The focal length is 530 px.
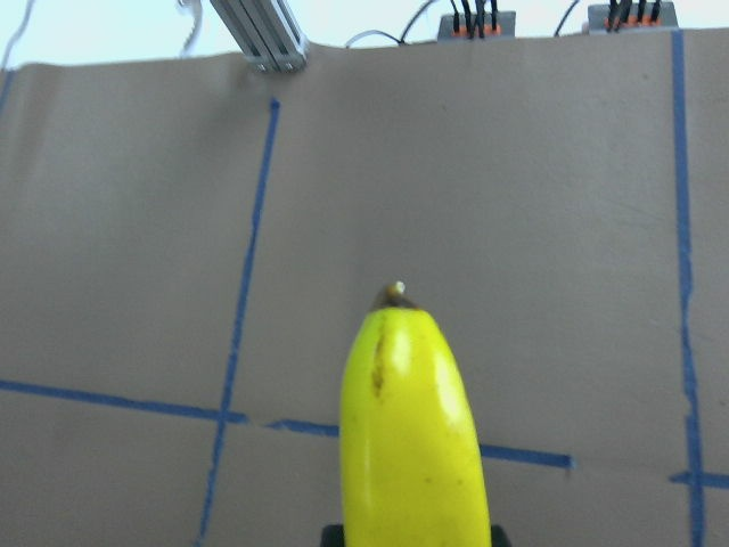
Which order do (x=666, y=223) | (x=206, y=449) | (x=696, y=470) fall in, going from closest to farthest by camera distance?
(x=696, y=470)
(x=666, y=223)
(x=206, y=449)

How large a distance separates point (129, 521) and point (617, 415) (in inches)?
17.68

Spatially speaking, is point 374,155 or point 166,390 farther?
point 374,155

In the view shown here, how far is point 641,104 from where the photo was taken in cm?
51.8

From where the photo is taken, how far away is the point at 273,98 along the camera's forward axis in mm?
588

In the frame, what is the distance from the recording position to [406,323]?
15.2 cm

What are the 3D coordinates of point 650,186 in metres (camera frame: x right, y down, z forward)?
(0.266, -0.080, 0.491)

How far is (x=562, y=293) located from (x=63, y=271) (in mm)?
564

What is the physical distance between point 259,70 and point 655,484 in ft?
1.692

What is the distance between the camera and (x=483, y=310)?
485mm

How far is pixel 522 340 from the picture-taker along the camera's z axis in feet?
1.523

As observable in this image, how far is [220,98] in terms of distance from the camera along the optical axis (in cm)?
62.1

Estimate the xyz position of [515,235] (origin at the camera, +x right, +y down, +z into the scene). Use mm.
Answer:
(144, -35, 507)

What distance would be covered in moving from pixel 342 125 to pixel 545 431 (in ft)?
1.221

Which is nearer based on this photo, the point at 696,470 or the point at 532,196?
the point at 696,470

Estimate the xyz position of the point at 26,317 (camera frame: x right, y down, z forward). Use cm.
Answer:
(-40.3, 5.4, 62.4)

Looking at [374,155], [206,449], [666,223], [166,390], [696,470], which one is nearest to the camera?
[696,470]

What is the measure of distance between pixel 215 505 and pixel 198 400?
4.00 inches

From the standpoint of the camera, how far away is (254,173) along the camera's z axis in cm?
59.2

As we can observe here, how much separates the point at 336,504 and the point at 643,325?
300 mm

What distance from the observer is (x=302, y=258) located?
573 mm

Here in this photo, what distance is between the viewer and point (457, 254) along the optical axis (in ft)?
1.694

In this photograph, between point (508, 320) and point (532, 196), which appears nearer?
point (508, 320)
